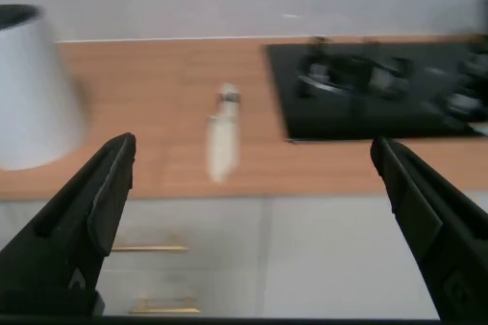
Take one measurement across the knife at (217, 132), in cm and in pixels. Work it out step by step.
Actual size: about 5.5 cm
Endpoints: (206, 132), (238, 132)
Apparent size = 238 - 206 = 32 px
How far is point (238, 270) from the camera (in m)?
0.608
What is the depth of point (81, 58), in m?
0.774
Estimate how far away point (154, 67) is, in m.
0.720
